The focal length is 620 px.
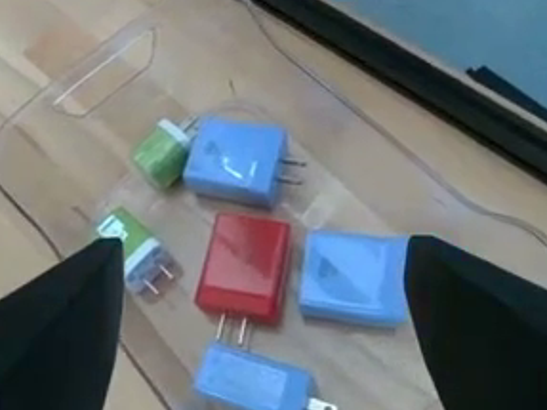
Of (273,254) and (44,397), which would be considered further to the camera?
(273,254)

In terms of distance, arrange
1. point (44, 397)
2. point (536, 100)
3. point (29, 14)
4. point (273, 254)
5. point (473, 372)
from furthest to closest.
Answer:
point (536, 100), point (29, 14), point (273, 254), point (473, 372), point (44, 397)

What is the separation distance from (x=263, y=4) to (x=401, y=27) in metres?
1.045

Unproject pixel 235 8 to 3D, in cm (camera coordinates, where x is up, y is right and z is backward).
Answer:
(15.0, -3.0, -46.3)

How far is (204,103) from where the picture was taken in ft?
1.426

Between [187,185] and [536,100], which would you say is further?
[536,100]

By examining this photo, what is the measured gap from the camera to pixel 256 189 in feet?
1.227

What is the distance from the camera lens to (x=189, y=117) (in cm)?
43.2

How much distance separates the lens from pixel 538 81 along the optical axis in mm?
1350

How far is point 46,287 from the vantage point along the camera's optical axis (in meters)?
0.082

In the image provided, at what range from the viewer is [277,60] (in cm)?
44.2

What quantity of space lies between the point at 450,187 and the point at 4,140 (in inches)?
12.39

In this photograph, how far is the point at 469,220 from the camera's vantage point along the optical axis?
1.256 feet

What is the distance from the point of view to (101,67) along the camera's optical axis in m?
0.458

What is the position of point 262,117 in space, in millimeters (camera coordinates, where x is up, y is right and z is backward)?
(61, -9, -425)

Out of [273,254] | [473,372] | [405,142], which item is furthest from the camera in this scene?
[405,142]

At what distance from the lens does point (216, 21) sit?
1.512ft

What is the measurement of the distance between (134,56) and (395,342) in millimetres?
275

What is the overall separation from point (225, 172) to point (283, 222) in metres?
0.047

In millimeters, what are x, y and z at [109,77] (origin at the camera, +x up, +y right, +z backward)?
(96, -124, -453)

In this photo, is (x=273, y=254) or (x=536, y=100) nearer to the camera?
(x=273, y=254)

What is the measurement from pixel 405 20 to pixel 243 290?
1.228 meters

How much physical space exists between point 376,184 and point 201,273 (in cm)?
12.4
